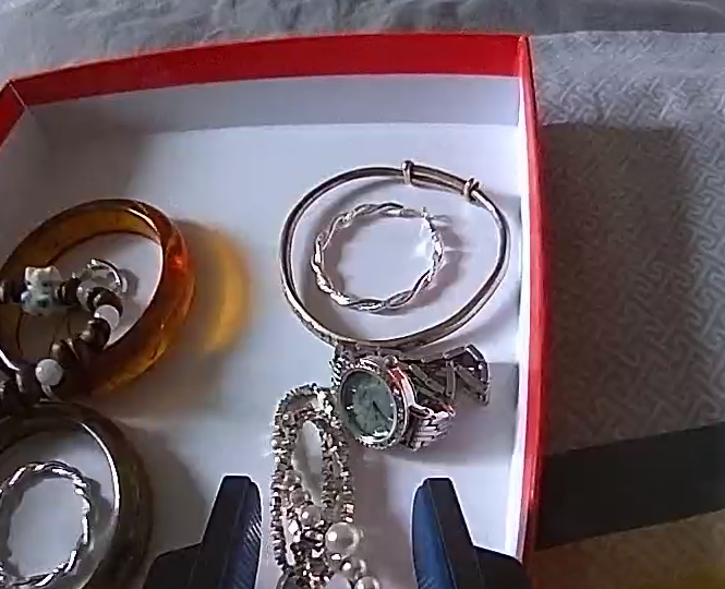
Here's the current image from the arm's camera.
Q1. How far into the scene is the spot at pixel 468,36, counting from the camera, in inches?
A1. 8.1 in.

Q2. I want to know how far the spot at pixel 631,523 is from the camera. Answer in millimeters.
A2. 142 mm.

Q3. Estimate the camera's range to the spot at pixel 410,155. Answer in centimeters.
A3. 22.5 cm.

